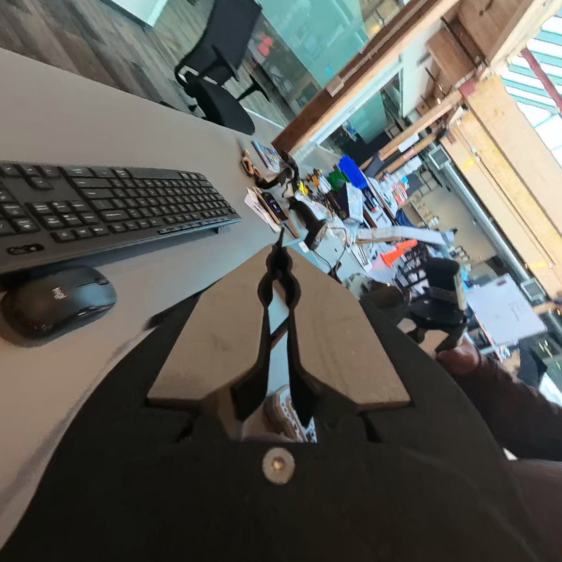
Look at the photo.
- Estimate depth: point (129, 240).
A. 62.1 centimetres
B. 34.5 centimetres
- B. 34.5 centimetres
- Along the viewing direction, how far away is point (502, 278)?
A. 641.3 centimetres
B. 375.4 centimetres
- B. 375.4 centimetres
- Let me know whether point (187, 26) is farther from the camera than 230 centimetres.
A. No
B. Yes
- B. Yes
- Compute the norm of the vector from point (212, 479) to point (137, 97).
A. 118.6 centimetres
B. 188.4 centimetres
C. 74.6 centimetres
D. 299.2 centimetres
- C. 74.6 centimetres
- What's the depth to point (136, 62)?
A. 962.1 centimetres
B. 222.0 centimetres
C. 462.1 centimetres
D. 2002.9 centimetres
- B. 222.0 centimetres
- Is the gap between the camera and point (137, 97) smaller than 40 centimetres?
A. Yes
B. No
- B. No
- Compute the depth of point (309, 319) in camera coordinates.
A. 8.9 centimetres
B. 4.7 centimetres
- A. 8.9 centimetres
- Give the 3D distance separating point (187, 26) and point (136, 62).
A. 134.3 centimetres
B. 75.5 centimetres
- A. 134.3 centimetres
